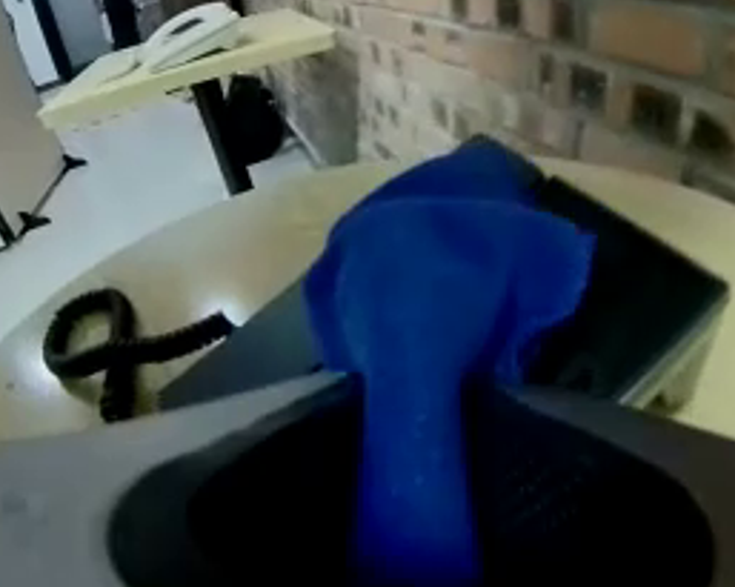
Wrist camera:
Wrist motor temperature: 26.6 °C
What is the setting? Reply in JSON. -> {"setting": "indoor room with pale tables beside a brick wall"}
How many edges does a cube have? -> Twelve edges
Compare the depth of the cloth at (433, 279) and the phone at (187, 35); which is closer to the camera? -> the cloth
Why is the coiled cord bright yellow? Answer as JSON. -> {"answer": "The coiled cord is not yellow; it is black."}
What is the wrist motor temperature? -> 26.6 °C
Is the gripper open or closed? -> Closed on something blue
